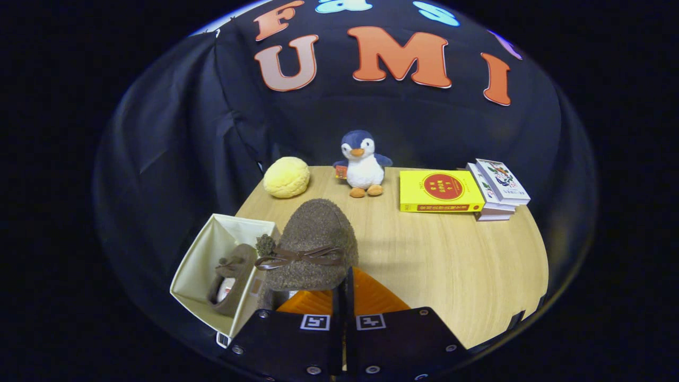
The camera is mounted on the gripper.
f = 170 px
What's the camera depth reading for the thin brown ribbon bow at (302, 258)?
12 centimetres
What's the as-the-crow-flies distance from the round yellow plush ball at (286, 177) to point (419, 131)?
53 centimetres
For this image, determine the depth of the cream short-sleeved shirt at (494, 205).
no cream short-sleeved shirt visible
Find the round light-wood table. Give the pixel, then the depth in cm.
(450, 254), 36 centimetres
